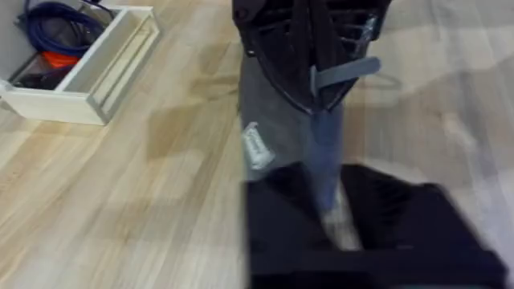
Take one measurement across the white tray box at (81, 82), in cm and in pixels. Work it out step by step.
Actual span ≈ 20.0 cm
Opposite edges: (27, 118), (159, 32)
Span in the image = √((159 − 27)² + (118 − 32)²) = 158 px
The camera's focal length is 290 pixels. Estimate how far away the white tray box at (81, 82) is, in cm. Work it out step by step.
Distance = focal length × actual span / span in the image = 290 × 20.0 / 158 = 36.7 cm
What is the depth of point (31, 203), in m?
0.280
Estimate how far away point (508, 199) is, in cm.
24.3
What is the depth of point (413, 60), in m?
0.355
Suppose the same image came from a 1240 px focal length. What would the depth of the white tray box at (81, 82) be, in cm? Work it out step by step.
Distance = focal length × actual span / span in the image = 1240 × 20.0 / 158 = 157.0 cm
